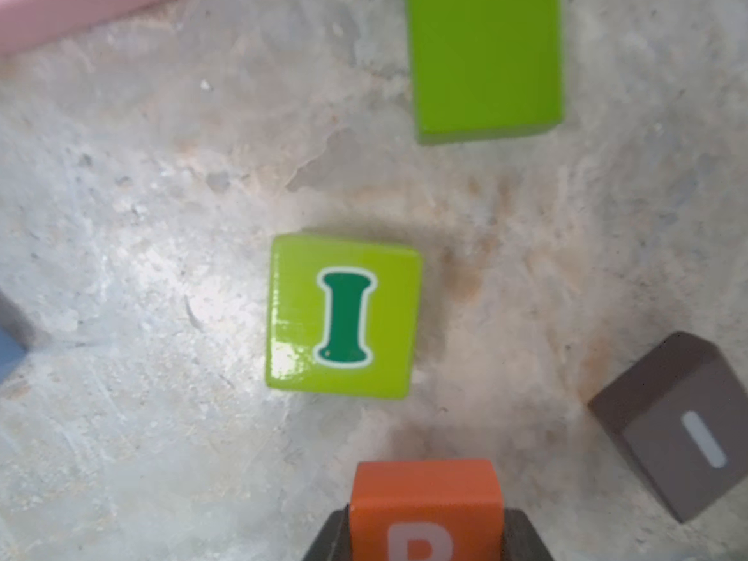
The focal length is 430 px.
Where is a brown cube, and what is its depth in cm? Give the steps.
Location: (687, 428)
Edges: (632, 465), (739, 381)
Apparent size = sqrt((739 - 632)^2 + (465 - 381)^2) = 136 px
Actual size: about 3.0 cm
Depth = focal length * actual size / apparent size = 430 * 3.0 / 136 = 9.5 cm
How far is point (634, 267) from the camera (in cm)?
10.7
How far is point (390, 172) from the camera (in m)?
0.100
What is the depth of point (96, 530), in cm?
10.8
